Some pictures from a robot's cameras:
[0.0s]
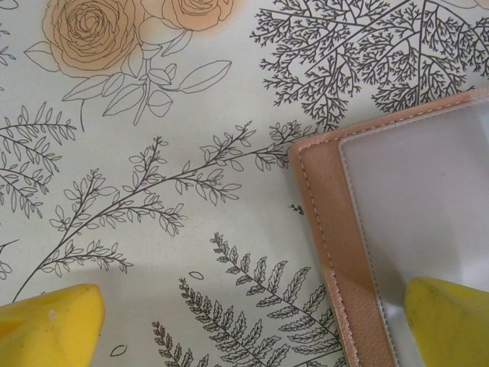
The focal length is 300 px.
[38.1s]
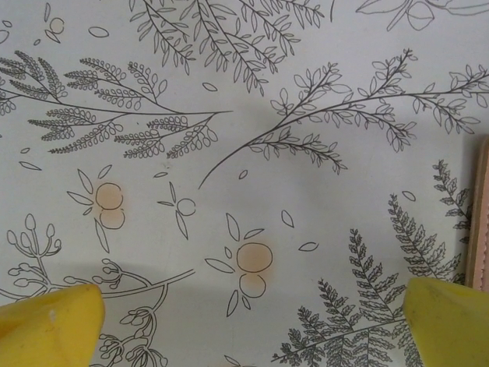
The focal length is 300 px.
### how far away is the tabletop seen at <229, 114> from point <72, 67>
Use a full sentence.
The tabletop seen at <229, 114> lies at a distance from point <72, 67> of about 6.3 cm.

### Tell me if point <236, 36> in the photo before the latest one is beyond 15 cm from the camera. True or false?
false

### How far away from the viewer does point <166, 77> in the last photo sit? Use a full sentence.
As far as I can tell, point <166, 77> in the last photo is 11.1 cm from the camera.

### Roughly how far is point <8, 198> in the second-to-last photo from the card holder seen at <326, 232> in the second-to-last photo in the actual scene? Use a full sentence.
A string stretched from point <8, 198> in the second-to-last photo to the card holder seen at <326, 232> in the second-to-last photo would measure 11.7 cm.

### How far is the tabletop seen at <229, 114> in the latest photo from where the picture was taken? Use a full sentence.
The tabletop seen at <229, 114> in the latest photo has a depth from the camera of 11.0 cm.

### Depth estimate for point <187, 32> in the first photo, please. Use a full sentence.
The camera sees point <187, 32> in the first photo at a depth of 11.1 cm.

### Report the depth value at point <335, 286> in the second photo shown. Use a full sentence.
In camera coordinates, point <335, 286> in the second photo shown has a depth of 10.6 cm.

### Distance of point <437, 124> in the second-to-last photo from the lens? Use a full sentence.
The range from the camera to point <437, 124> in the second-to-last photo is 10.0 cm.

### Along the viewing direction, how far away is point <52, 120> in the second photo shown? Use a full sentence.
Looking through the camera, point <52, 120> in the second photo shown is about 11.5 cm away.

